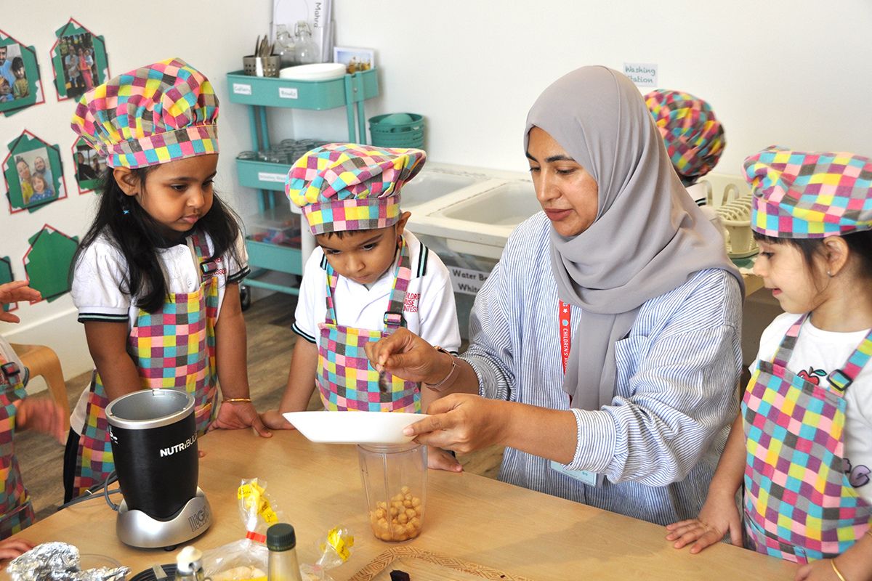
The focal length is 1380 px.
Q1. Note to self: check how much farther point 256,340 is from the camera than the lanyard at 564,332.
A1. 7.6 feet.

Q2. The green plastic basket at 397,130: how much farther than the clear blender cup at 394,488?
A2. 8.3 feet.

Q3. Which is farther away in this picture, the white plate at 352,425 or the child's photo on wall at 78,64?
A3. The child's photo on wall.

Q4. Of point 575,11 and the colorful checkered chef hat at 150,116, which is a longer way from the camera?
A4. Point 575,11.

Q5. What distance separates point 166,313 from the camera?
A5. 8.5 feet.

Q6. If I'm looking through this camera, how far away is point 455,430?
A6. 6.7 feet.

